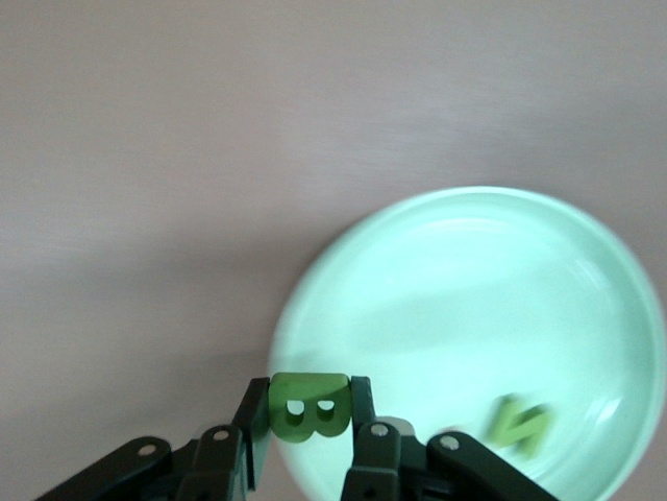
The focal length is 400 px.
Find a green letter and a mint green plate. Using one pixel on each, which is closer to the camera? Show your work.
Green letter: at (323, 397), depth ~ 14.9 cm
Mint green plate: at (469, 297), depth ~ 21.8 cm
Compare the depths: 14.9 < 21.8
Closer to the camera: green letter
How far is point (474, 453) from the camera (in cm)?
10.3
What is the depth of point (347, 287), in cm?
21.4
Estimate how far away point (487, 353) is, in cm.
22.2
